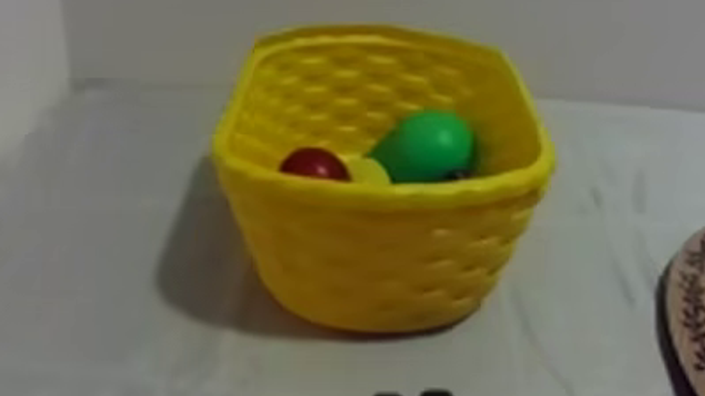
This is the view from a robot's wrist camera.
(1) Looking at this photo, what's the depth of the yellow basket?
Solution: Approx. 33.2 cm
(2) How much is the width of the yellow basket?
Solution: Approx. 16.8 cm
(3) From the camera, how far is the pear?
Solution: Approx. 45.8 cm
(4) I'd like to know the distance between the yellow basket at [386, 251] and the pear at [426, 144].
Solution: Approx. 14.7 cm
